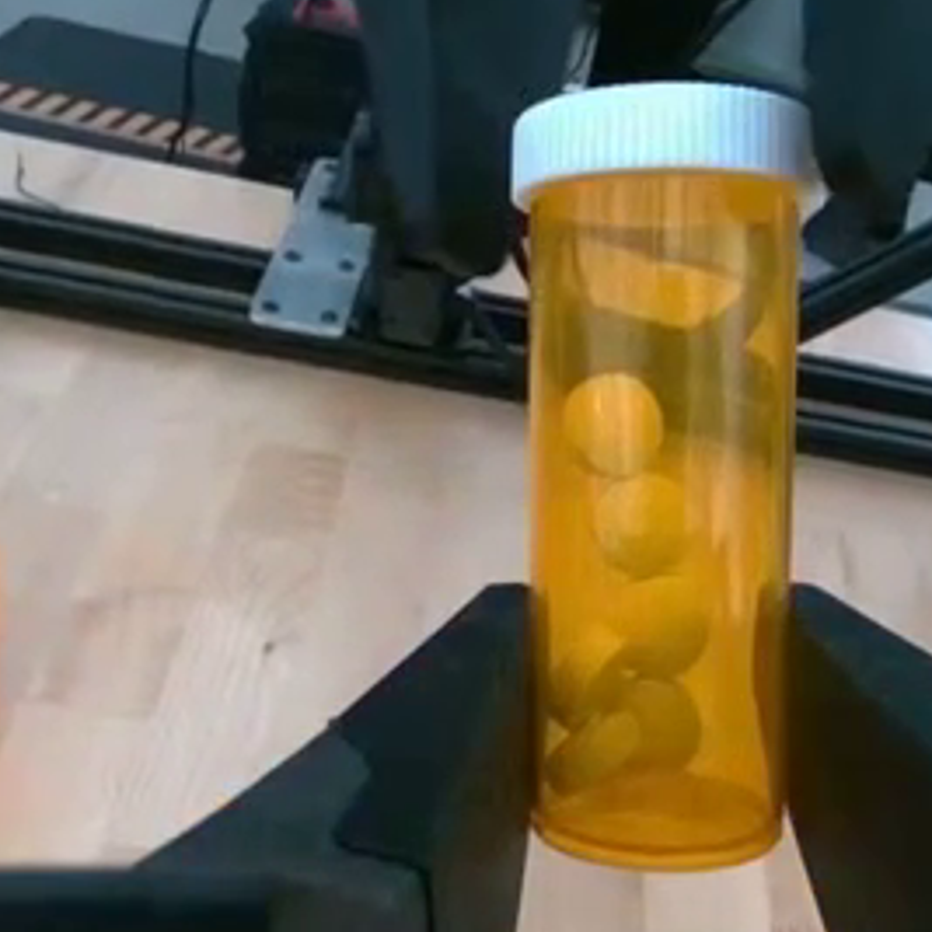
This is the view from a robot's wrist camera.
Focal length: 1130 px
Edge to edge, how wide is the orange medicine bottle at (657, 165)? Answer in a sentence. The physical width of the orange medicine bottle at (657, 165) comes out to 2.2 cm.
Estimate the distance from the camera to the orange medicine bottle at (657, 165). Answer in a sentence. The orange medicine bottle at (657, 165) sits 8.8 cm from the camera.
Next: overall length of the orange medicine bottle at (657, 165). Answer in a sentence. The real-world length of the orange medicine bottle at (657, 165) comes to approximately 6.3 cm.
